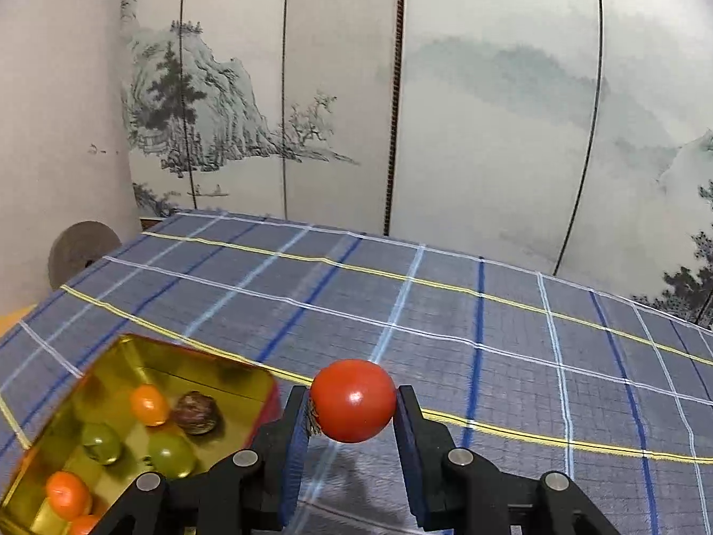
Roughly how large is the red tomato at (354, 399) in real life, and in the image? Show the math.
Physical size ≈ 2.9 cm
Edges: (315, 409), (395, 389)
Size in the image = √((395 - 315)² + (409 - 389)²) = 82 px
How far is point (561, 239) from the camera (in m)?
0.734
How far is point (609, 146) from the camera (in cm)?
53.4
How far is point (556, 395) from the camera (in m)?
0.287
